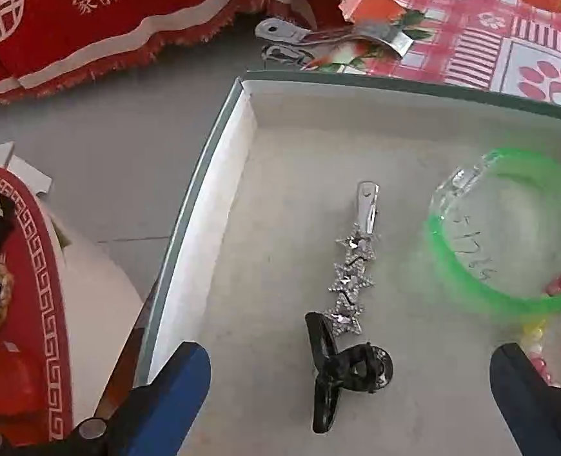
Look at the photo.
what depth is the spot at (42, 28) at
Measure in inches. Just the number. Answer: 33.7
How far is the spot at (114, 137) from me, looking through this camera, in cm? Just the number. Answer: 98.4
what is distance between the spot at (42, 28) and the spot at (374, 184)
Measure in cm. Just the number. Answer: 112.5
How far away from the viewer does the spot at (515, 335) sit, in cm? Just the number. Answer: 13.0
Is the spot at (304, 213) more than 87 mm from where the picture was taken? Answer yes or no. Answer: yes
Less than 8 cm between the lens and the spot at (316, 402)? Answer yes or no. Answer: no
